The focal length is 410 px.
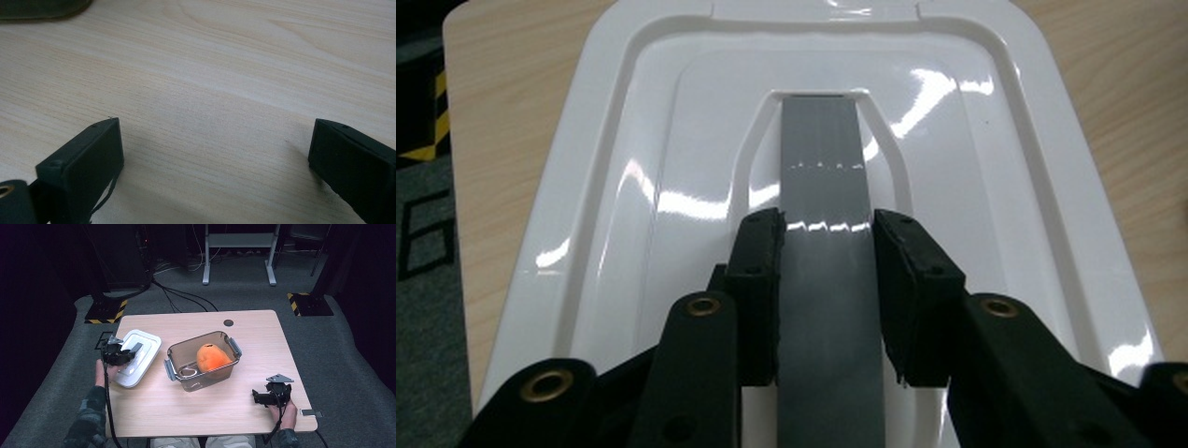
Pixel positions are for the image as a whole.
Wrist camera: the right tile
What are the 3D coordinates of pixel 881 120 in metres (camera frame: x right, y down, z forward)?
(0.028, -0.032, 0.127)

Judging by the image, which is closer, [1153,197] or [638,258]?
[638,258]

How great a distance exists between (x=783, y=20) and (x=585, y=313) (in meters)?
0.12

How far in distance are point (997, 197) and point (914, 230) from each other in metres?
0.04

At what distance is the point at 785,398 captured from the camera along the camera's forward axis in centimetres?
8.2

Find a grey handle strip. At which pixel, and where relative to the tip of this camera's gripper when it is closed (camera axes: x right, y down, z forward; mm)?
[822, 158], offset (-2, -24, -3)

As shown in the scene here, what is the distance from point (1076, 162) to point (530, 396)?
5.34 inches

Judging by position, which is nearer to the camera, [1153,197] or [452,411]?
[1153,197]

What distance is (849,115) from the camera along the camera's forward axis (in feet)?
0.39

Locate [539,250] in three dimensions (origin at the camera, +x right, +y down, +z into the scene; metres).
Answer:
(-0.061, 0.007, 0.098)

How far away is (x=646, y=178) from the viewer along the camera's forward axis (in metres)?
0.12

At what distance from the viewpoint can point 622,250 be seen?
4.05 inches

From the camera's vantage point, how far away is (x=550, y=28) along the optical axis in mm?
264

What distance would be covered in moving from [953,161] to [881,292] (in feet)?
0.17

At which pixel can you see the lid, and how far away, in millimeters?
(628, 187), 114 millimeters

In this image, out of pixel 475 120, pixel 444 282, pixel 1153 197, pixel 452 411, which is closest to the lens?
pixel 1153 197

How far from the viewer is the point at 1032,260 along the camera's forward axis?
0.332 feet

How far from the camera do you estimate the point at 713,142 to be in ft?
0.40

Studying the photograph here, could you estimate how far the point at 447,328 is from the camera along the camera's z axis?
2.613ft
